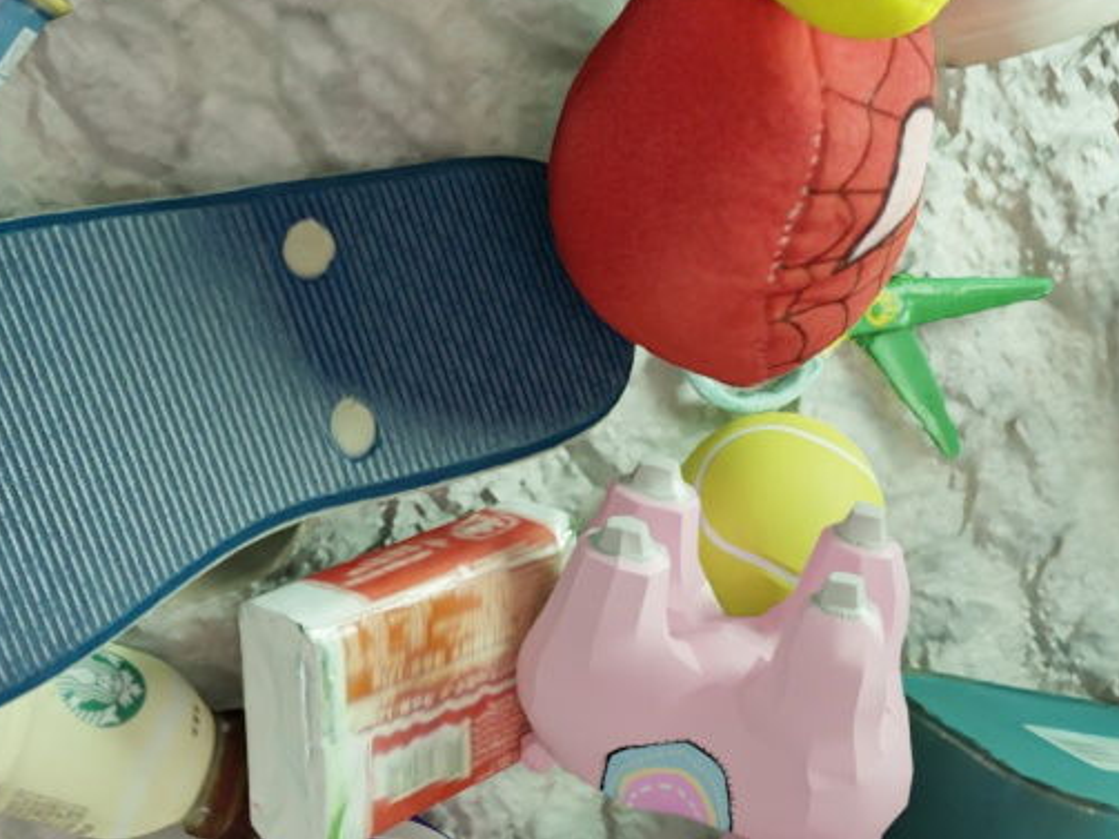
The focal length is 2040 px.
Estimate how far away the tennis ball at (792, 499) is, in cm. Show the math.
Endpoints: (714, 592), (860, 449)
Real size ≈ 6.2 cm
Apparent size = sqrt((860 - 714)^2 + (592 - 449)^2) = 204 px
Depth = focal length * real size / apparent size = 2040 * 6.2 / 204 = 62.0 cm
